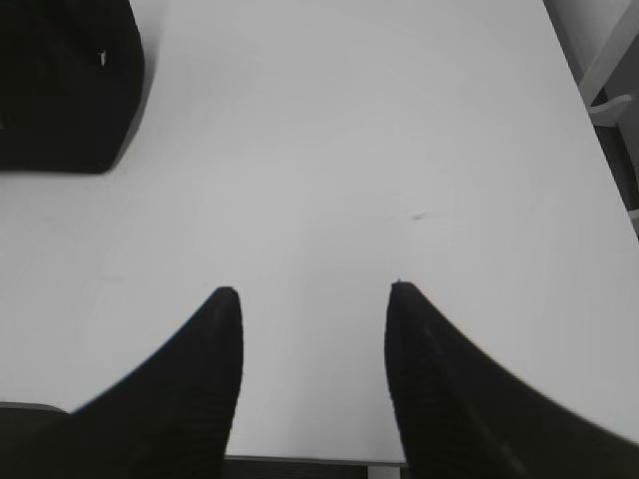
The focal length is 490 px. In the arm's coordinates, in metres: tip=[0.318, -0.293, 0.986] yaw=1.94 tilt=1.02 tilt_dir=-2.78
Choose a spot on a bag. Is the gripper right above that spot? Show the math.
Bag: at (70, 91)
Going straight down, the gripper lands at: (304, 458)
Offset right in the picture ≈ -0.171 m
Offset up in the picture ≈ 0.234 m
Picture right, in the arm's axes = (cos(yaw), sin(yaw)) = (cos(1.94), sin(1.94)) = (-0.361, 0.933)
Picture up, in the arm's axes = (-sin(yaw), cos(yaw)) = (-0.933, -0.361)
Move = offset right × picture right + offset up × picture up = -0.171 × (-0.361, 0.933) + 0.234 × (-0.933, -0.361) = (-0.157, -0.244) m
Target = tip + move = (0.318, -0.293) + (-0.157, -0.244) = (0.161, -0.537) m
Distance to move = √((-0.157)² + (-0.244)²) = 0.290 m
Lined up (within 0.02 m)? 0.290 ≥ 0.02, so no
